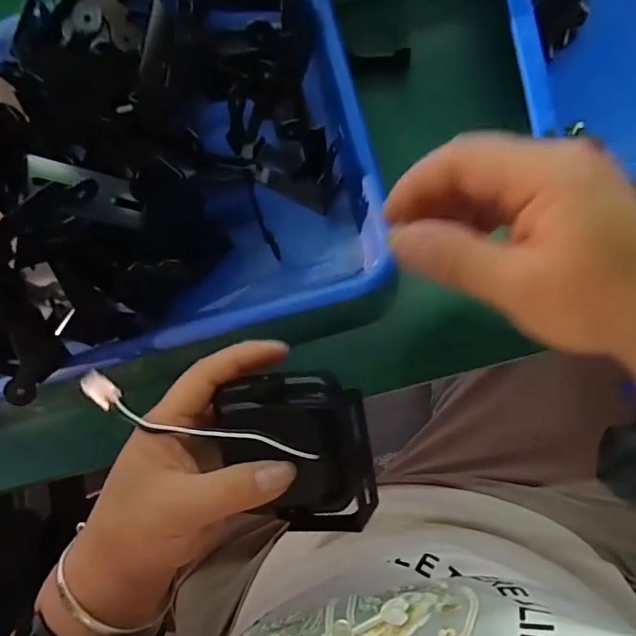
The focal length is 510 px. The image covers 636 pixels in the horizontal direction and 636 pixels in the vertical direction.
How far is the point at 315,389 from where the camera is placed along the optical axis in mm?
239

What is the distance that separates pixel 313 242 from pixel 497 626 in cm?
23.6

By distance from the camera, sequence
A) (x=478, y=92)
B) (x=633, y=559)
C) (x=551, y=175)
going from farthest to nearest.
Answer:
(x=633, y=559)
(x=478, y=92)
(x=551, y=175)

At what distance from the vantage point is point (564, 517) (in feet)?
1.39

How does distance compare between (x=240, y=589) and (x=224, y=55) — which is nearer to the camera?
(x=224, y=55)

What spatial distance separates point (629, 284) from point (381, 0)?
0.28 metres

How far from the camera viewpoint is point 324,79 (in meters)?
0.35

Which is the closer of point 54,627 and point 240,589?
point 54,627

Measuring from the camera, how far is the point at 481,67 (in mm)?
374

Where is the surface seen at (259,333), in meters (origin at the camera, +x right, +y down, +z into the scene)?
(-0.037, 0.014, 0.337)

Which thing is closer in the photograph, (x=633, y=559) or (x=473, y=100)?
(x=473, y=100)

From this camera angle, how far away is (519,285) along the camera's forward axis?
189mm

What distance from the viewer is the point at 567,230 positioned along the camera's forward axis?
0.581 ft

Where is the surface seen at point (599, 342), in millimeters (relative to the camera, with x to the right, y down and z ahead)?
(104, 10, 185)

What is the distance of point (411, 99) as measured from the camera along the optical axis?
0.39m

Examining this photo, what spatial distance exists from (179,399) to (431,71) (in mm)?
284

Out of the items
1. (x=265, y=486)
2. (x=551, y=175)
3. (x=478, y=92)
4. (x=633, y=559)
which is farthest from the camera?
(x=633, y=559)

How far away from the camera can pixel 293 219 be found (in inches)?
13.16

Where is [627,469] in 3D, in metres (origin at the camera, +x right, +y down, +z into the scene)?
(0.127, 0.063, 0.196)

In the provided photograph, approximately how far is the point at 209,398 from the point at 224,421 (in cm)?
1.4

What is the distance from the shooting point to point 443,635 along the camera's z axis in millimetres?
195

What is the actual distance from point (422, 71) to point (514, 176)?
22.5 centimetres
